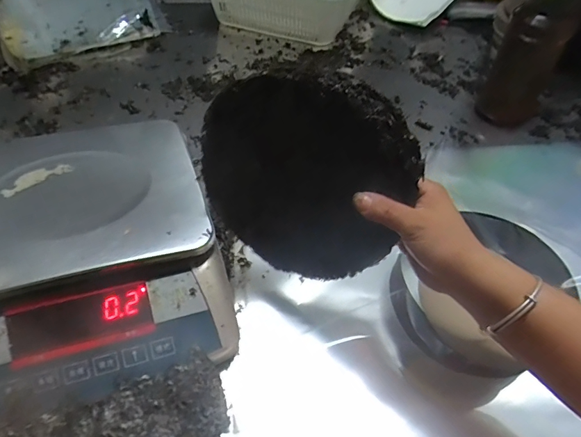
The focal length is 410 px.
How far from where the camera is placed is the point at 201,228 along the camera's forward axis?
0.448 meters

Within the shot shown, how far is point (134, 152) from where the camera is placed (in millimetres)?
505

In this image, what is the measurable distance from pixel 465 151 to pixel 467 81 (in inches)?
8.81

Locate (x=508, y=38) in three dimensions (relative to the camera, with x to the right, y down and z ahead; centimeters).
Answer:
(35.7, -29.4, 67.0)

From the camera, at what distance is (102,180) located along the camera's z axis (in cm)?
48.0

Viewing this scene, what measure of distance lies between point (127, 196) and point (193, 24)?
62.1cm

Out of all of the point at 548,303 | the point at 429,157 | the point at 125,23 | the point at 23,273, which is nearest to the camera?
the point at 548,303

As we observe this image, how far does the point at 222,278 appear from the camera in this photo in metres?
0.466

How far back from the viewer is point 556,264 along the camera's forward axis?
0.478 metres

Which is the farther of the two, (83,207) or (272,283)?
(272,283)

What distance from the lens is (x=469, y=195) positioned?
0.645 m

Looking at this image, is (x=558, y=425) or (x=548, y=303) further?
(x=558, y=425)

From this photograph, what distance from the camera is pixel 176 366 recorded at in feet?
1.363

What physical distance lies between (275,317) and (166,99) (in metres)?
0.458

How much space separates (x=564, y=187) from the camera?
622 millimetres

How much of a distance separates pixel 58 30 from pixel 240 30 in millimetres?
387

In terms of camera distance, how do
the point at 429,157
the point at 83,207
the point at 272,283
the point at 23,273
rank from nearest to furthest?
1. the point at 23,273
2. the point at 83,207
3. the point at 272,283
4. the point at 429,157

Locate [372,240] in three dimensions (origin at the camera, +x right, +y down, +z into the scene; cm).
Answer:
(7.5, 2.0, 37.2)

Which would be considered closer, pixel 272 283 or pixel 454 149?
pixel 272 283

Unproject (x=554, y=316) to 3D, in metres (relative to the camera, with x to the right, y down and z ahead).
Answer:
(0.198, 0.074, 0.306)

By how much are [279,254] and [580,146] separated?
57.6 centimetres

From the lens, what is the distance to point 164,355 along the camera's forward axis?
0.419m

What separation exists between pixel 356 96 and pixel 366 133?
2.9 cm
